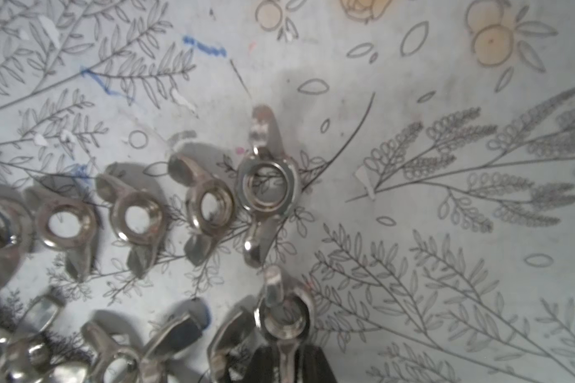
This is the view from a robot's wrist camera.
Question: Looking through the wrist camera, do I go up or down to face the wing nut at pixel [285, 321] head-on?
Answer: up

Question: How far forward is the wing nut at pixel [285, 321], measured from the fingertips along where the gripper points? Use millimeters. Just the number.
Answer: 5

